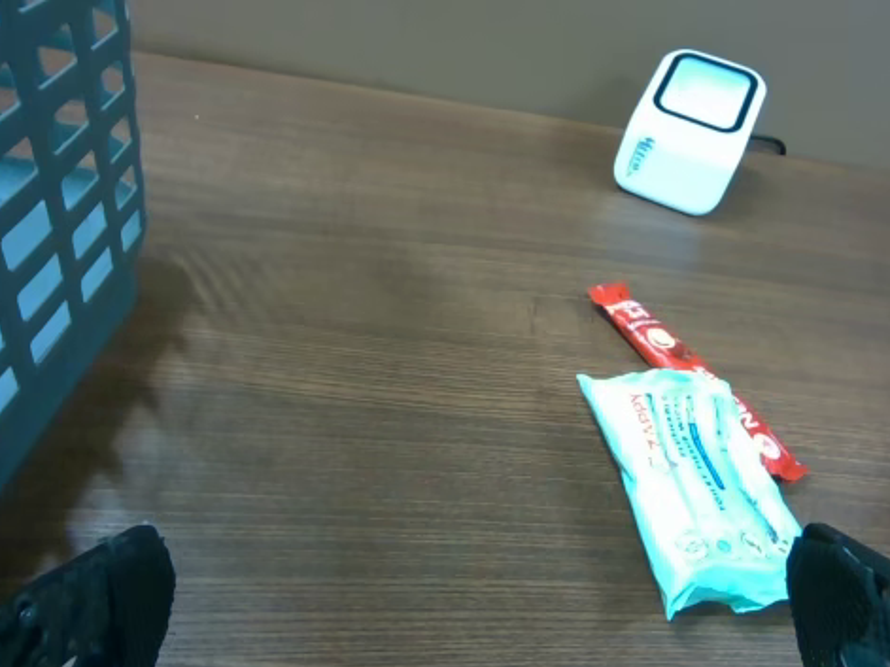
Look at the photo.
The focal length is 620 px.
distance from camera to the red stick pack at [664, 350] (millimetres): 350
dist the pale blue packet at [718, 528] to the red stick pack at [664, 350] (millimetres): 121
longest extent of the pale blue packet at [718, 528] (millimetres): 116
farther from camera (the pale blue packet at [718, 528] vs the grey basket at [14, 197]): pale blue packet
